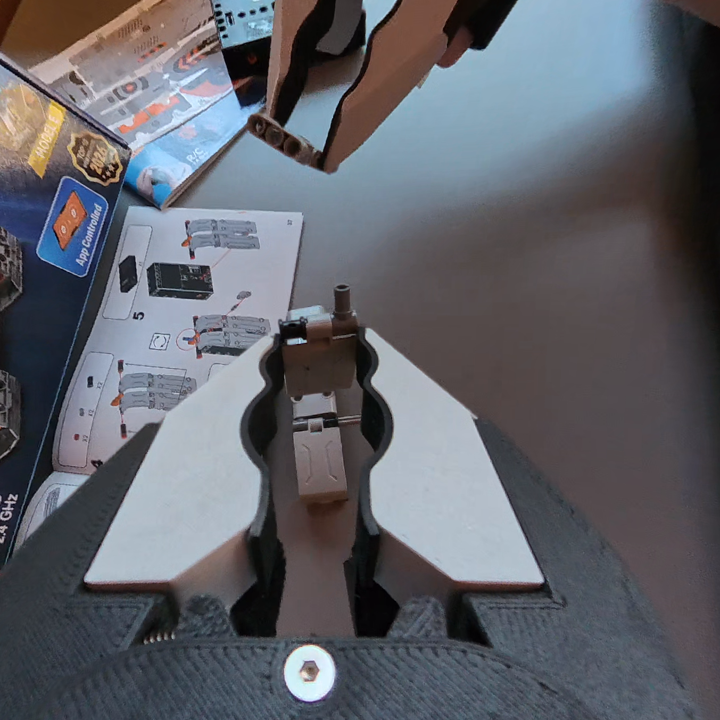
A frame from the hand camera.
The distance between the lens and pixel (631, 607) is 2.5 in.
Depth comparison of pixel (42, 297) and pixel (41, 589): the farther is pixel (42, 297).
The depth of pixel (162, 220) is 11.3 in.
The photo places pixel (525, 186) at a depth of 11.6 in.
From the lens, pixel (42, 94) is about 8.9 in away.
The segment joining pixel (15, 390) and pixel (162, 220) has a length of 5.7 in.
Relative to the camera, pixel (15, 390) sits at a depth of 7.9 in.
